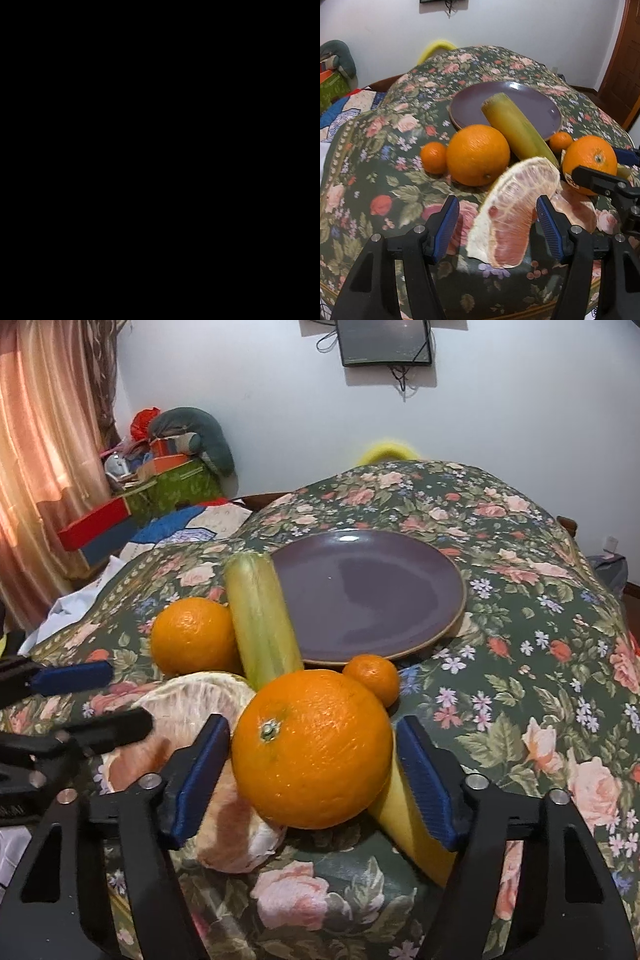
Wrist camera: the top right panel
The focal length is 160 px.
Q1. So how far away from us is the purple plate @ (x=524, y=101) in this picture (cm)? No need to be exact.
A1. 29 cm

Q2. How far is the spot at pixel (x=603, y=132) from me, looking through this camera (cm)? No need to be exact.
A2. 26 cm

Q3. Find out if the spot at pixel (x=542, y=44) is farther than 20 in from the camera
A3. yes

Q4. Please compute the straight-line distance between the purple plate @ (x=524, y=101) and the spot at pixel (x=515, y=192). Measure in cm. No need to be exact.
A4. 22 cm

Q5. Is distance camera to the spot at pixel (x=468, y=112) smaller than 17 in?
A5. yes

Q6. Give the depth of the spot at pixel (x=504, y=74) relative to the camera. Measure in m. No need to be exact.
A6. 0.49 m

